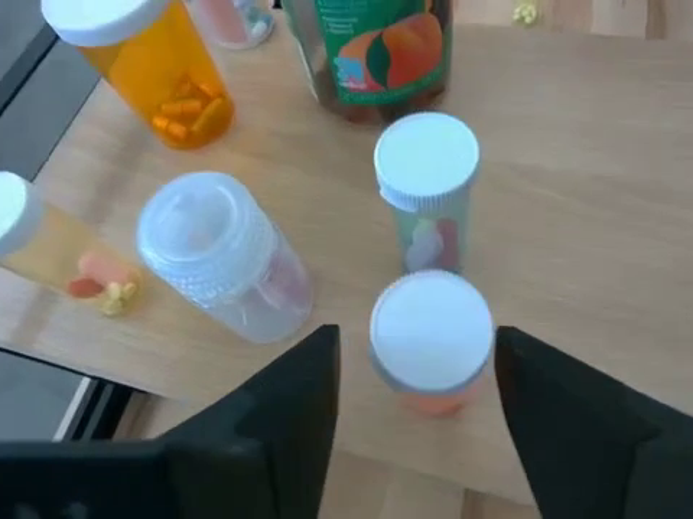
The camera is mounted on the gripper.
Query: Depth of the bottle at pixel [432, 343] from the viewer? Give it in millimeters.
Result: It's 94 mm away.
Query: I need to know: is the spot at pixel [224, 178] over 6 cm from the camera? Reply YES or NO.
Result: YES
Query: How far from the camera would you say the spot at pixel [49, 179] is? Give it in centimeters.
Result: Estimated at 22.1 cm.
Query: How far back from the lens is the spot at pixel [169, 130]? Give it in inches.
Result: I'd say 8.0 in.
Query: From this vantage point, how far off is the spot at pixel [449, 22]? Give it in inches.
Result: Approximately 6.6 in.
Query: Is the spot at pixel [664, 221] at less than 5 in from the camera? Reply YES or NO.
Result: NO
